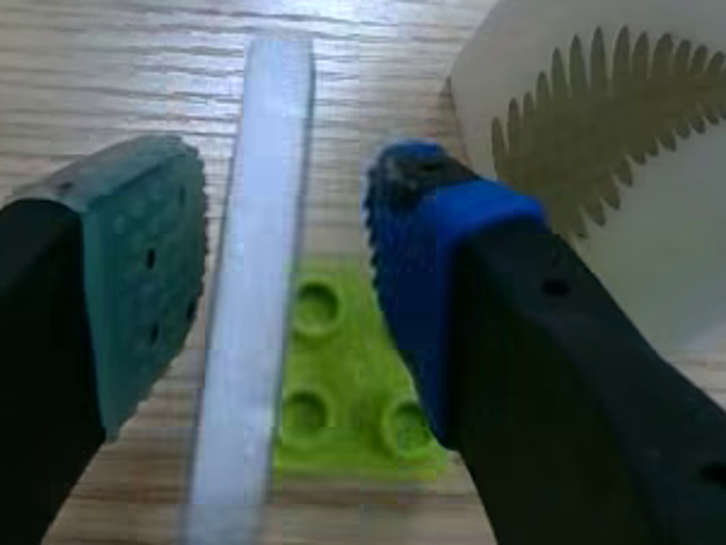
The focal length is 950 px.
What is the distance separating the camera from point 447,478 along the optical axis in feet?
0.56

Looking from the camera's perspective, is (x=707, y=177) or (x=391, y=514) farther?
(x=391, y=514)

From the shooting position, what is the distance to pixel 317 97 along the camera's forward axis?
177mm

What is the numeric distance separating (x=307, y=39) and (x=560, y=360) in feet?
0.38

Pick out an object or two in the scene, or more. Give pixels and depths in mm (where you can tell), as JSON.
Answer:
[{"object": "green brick", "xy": [338, 413], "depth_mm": 155}, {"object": "white card", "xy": [232, 495]}, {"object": "round fern-leaf card", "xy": [722, 121], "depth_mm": 108}]

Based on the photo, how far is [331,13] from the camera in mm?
181

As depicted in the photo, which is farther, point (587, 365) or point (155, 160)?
point (155, 160)

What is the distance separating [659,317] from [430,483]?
0.191 ft

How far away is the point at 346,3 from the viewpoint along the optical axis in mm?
182

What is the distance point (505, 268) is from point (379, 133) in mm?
92

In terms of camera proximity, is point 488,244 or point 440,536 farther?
point 440,536

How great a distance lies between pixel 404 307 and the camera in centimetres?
11.5

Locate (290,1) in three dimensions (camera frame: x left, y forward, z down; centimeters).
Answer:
(1.4, 18.0, -5.3)

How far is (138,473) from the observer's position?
16.1 centimetres

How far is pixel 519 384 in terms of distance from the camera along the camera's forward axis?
8.9 centimetres

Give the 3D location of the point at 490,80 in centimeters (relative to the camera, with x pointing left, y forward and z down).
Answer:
(-2.2, 16.0, -3.3)

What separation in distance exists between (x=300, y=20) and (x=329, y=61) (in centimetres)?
1.0

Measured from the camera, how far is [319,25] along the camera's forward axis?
18.0 centimetres
